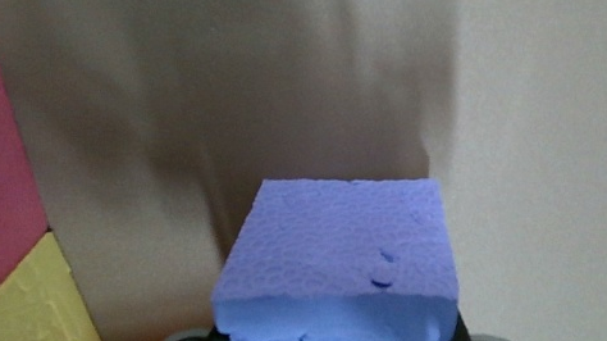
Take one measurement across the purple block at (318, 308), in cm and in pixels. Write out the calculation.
Real size ~ 5.5 cm
Opposite edges: (214, 308), (456, 308)
Apparent size = 456 - 214 = 242 px
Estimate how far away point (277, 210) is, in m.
0.14
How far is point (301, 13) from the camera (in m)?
0.15
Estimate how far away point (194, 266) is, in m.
0.17
